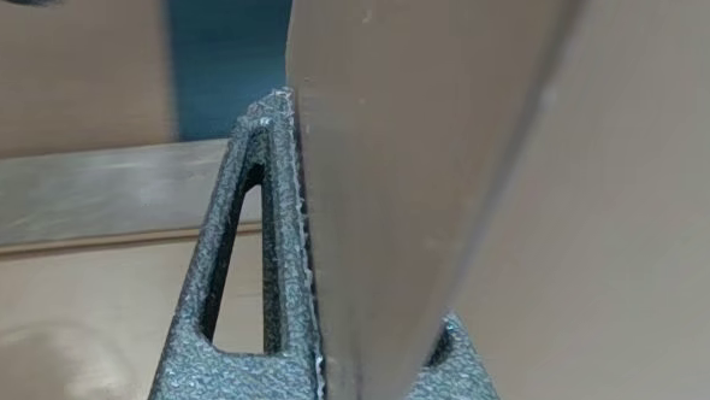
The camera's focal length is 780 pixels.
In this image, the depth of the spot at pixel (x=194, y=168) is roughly 144 cm.
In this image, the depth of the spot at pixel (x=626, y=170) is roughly 41 cm.
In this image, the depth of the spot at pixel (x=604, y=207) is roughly 43 cm.
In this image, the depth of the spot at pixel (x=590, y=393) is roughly 47 cm.
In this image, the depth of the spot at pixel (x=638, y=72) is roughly 39 cm.
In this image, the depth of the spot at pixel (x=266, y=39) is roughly 178 cm.
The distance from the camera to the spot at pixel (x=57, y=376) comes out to 112 cm.
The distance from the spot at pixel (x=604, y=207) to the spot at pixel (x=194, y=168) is 110 cm.
